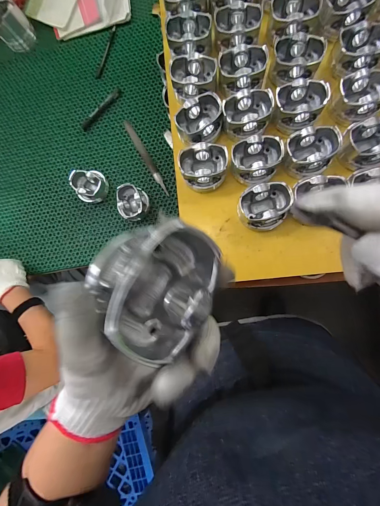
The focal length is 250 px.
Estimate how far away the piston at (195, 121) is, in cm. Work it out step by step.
Opposite edges: (205, 92), (205, 142)
Actual span parallel to the image plane ≈ 8.6 cm
Apparent span = 142 - 92 = 50 px
Distance from the camera = focal length · actual span / apparent span = 250 · 8.6 / 50 = 43.0 cm
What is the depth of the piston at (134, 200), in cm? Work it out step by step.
Opposite edges: (132, 184), (132, 221)
Actual span parallel to the image plane ≈ 9.2 cm
Apparent span = 221 - 184 = 37 px
Distance from the camera = focal length · actual span / apparent span = 250 · 9.2 / 37 = 62.2 cm
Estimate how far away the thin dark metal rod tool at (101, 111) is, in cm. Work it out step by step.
Opposite edges: (120, 90), (82, 129)
Actual span parallel to the image plane ≈ 14.8 cm
Apparent span = √((120 - 82)² + (129 - 90)²) = 54 px
Distance from the camera = focal length · actual span / apparent span = 250 · 14.8 / 54 = 68.5 cm
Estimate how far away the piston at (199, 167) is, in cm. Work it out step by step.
Opposite edges: (178, 162), (228, 162)
Actual span parallel to the image plane ≈ 8.7 cm
Apparent span = 228 - 178 = 50 px
Distance from the camera = focal length · actual span / apparent span = 250 · 8.7 / 50 = 43.5 cm
